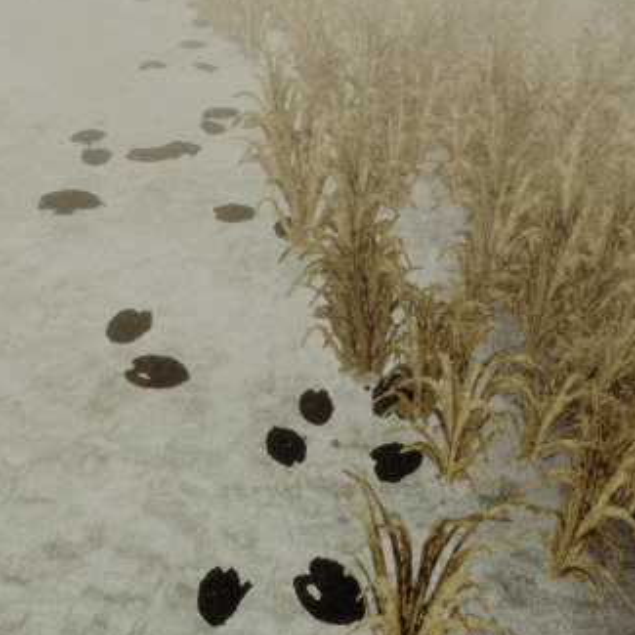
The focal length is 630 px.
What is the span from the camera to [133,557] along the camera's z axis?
4.53m

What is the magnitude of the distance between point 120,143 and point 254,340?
4332 millimetres

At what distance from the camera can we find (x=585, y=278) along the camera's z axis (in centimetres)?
504

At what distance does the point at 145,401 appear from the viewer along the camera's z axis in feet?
18.1

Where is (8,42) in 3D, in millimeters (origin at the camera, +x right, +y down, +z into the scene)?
(-5152, -4713, 11064)

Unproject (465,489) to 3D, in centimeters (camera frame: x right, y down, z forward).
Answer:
(114, 128, 472)

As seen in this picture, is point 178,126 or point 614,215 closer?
point 614,215

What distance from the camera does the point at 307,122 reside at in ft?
19.0

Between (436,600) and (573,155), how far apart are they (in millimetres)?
4639

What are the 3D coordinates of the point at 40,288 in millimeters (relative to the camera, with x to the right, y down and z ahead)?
(-2654, -318, 6524)

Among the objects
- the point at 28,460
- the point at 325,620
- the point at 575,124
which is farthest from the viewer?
the point at 575,124

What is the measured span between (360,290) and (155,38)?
9.20m

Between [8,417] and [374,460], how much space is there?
2.91 meters

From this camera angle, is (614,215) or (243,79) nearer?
(614,215)

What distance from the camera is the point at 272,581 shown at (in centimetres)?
432

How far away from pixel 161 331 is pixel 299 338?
4.26ft

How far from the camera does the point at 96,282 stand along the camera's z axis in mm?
6629

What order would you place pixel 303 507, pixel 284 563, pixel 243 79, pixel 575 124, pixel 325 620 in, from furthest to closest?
pixel 243 79
pixel 575 124
pixel 303 507
pixel 284 563
pixel 325 620

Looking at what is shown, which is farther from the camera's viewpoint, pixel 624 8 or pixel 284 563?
pixel 624 8

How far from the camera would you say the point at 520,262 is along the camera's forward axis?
5594 mm

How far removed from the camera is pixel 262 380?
18.6ft

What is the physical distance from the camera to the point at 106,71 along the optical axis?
10540mm

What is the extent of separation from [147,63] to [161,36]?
83.2 inches
